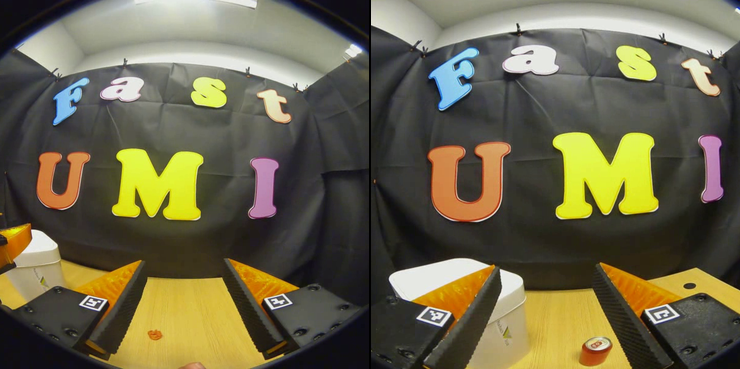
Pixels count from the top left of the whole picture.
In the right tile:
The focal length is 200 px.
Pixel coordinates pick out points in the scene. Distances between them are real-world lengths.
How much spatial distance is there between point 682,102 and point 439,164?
3.239ft

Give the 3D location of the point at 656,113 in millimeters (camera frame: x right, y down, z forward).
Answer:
(386, -309, 632)

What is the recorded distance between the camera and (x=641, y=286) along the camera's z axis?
9.5 cm

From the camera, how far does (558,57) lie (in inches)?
25.87

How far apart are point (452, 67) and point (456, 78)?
98mm

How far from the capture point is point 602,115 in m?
0.62

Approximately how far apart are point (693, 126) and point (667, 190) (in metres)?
0.32

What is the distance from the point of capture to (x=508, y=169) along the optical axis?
601 millimetres

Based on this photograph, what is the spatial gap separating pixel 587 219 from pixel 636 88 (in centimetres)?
60.1

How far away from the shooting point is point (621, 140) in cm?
61.3

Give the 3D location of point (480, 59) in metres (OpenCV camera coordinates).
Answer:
(-0.330, -0.631, 0.650)

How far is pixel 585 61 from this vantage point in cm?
65.6

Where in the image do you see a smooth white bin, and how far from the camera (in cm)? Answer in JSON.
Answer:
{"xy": [503, 328], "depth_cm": 22.9}

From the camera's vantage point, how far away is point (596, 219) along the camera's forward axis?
23.39 inches

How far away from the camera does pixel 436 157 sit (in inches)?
23.34
